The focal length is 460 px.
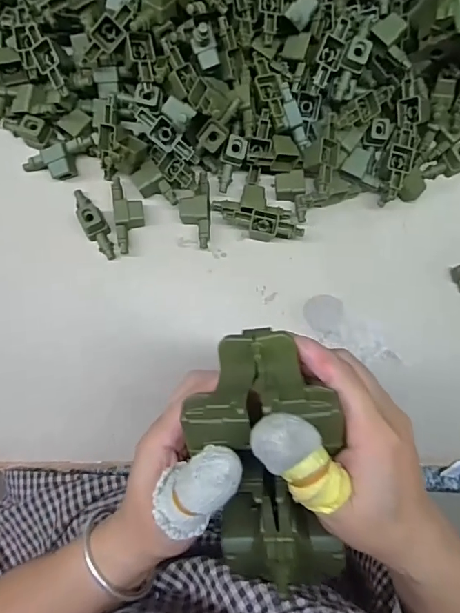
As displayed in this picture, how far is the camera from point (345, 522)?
9.07 inches

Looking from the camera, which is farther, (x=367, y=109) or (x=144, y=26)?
(x=367, y=109)

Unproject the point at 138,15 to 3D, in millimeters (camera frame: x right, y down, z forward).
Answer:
(-70, -225, 355)

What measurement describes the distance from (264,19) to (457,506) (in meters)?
1.35

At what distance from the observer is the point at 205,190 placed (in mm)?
400

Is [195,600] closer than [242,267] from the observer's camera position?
Yes

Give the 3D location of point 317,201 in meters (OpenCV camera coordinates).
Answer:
(0.075, -0.090, 0.390)

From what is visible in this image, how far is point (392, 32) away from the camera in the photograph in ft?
1.23

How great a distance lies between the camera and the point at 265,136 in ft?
1.28

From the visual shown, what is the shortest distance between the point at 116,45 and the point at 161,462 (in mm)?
325

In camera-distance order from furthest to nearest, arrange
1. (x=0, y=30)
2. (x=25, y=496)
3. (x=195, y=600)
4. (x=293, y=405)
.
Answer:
(x=25, y=496)
(x=0, y=30)
(x=195, y=600)
(x=293, y=405)

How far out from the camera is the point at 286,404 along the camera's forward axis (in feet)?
0.73

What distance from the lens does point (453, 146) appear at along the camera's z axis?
1.334 feet

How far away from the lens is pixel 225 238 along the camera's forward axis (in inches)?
15.99

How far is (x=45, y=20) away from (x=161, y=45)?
0.357 feet

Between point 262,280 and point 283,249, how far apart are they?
1.35 inches

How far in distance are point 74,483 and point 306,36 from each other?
501 millimetres

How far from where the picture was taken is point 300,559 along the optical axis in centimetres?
28.4

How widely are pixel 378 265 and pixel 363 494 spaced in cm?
23.6

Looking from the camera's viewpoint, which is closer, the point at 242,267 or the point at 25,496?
the point at 242,267

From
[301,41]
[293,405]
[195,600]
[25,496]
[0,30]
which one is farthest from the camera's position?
[25,496]

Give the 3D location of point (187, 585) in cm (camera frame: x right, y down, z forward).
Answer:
(-3.3, 21.3, 35.0)

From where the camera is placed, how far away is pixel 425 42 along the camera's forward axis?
1.234 ft
